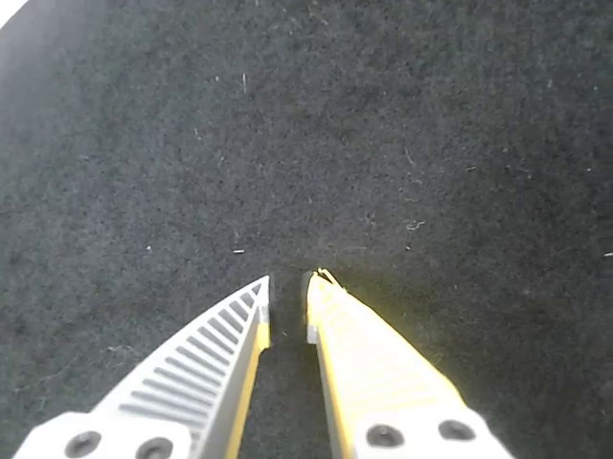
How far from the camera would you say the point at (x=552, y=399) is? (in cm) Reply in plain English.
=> The point at (x=552, y=399) is at a depth of 13.8 cm.
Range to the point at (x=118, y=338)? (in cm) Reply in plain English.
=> The range from the camera to the point at (x=118, y=338) is 13.5 cm.
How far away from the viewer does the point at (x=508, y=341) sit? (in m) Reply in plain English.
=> The camera sees the point at (x=508, y=341) at a depth of 0.137 m.
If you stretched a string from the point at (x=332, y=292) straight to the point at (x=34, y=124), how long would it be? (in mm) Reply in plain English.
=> The segment joining the point at (x=332, y=292) and the point at (x=34, y=124) has a length of 100 mm.
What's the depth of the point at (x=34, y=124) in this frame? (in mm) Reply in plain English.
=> In camera coordinates, the point at (x=34, y=124) has a depth of 129 mm.
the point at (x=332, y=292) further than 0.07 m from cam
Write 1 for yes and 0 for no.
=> 1
